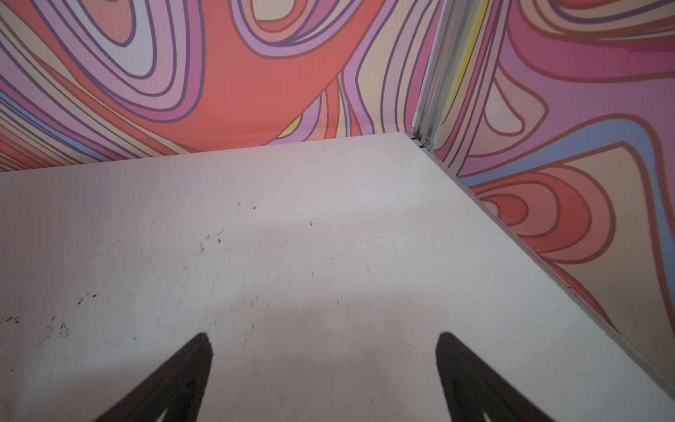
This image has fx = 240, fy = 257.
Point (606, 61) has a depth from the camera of 208 millimeters.
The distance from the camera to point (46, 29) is 290 millimeters.
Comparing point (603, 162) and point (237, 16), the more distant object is point (237, 16).
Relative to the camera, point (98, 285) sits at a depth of 209 millimeters.
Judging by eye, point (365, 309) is 195 millimeters from the camera.
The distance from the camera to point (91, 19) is 293 millimeters.
